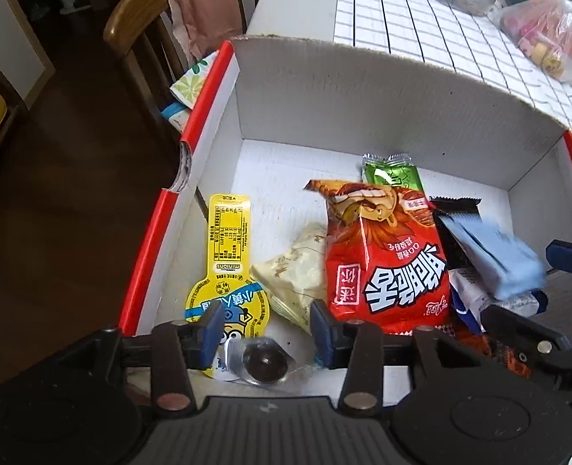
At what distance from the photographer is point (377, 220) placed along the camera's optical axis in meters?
0.18

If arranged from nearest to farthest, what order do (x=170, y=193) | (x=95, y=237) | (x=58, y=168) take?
(x=170, y=193) < (x=95, y=237) < (x=58, y=168)

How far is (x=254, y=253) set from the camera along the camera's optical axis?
0.24 m

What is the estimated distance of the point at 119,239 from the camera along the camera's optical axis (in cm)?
99.4

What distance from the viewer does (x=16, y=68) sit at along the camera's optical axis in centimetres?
107.2

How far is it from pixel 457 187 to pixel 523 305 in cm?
13.9

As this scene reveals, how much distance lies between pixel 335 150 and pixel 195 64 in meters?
0.48

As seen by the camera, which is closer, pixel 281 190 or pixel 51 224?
pixel 281 190

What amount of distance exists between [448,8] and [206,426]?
0.67 metres

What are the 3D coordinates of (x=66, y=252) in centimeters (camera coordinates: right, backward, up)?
(-79.6, -96.4, -7.5)

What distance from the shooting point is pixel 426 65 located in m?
0.18

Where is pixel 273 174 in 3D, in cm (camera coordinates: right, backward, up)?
(-1.0, -26.6, 4.9)

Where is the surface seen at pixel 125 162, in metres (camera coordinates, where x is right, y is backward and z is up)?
(-0.625, -1.120, 0.277)

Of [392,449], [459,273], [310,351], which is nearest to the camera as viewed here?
[392,449]

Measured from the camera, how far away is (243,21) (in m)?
0.60

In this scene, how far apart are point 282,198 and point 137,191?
0.98m

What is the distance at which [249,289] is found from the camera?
0.20 metres

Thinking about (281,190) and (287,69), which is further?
(281,190)

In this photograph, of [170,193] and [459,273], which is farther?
[459,273]

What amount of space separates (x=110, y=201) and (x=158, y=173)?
21.2 cm

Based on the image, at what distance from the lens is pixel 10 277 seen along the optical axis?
0.91m

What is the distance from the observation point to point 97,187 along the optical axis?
107.3cm

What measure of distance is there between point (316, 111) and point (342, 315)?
158 mm
